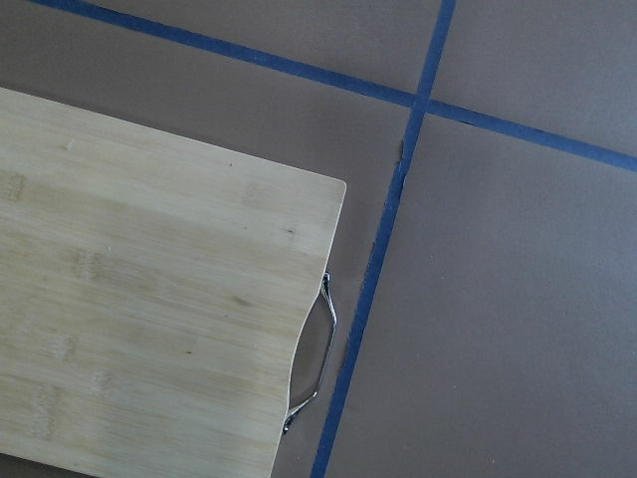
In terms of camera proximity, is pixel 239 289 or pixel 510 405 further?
pixel 510 405

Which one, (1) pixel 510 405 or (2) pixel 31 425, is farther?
(1) pixel 510 405

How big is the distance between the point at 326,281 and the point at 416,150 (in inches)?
4.51

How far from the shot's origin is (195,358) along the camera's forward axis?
309 millimetres

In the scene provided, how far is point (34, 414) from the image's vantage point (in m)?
0.30

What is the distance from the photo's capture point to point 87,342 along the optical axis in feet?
1.00

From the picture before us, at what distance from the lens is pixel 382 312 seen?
33.4cm

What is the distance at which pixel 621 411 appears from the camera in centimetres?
34.3

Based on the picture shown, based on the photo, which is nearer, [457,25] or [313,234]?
[313,234]

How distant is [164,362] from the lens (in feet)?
1.01

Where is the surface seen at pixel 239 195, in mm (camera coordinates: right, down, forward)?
(-53, -29, 312)

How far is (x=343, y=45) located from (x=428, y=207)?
13.2cm

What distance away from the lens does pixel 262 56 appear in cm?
32.9

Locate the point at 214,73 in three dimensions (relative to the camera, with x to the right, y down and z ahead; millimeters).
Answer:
(-73, -117, 328)

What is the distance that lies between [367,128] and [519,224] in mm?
131

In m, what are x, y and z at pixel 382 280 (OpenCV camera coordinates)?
(0.047, 0.030, 0.334)

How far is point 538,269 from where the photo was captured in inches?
13.35

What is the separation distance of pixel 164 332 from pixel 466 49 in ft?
0.96

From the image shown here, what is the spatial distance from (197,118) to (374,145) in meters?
0.13

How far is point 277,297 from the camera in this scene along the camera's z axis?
313mm

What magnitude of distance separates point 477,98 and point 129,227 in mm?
261
